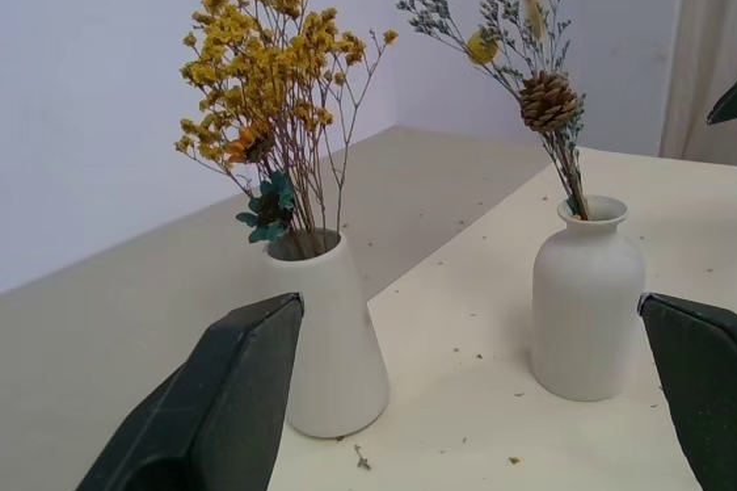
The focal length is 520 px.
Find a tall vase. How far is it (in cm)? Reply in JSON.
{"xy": [590, 268], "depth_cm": 32.8}
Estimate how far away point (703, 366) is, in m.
0.08
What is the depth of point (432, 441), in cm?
35.7
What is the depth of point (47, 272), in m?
0.60
